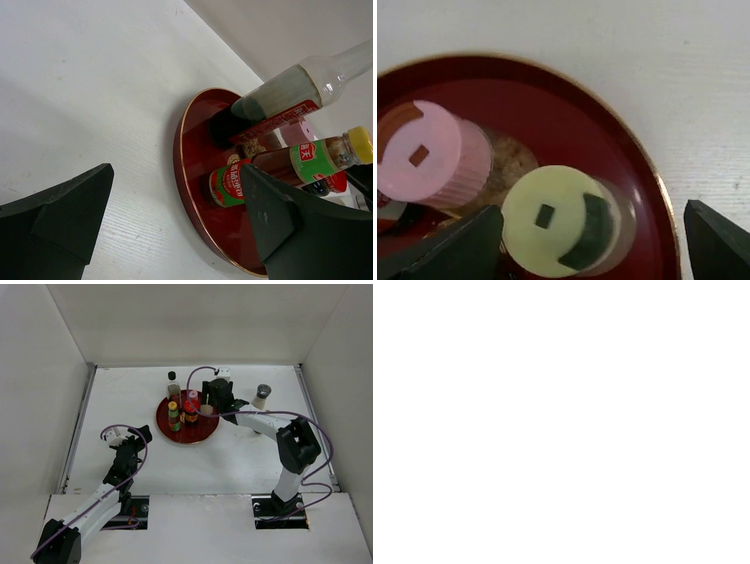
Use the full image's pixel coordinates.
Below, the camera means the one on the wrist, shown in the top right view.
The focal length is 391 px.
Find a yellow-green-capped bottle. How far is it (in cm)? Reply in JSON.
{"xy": [562, 220], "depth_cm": 16.1}
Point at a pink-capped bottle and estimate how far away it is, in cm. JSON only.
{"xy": [425, 152], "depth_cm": 17.3}
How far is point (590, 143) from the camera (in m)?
0.278
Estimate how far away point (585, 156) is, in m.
0.277
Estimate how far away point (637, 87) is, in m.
0.287
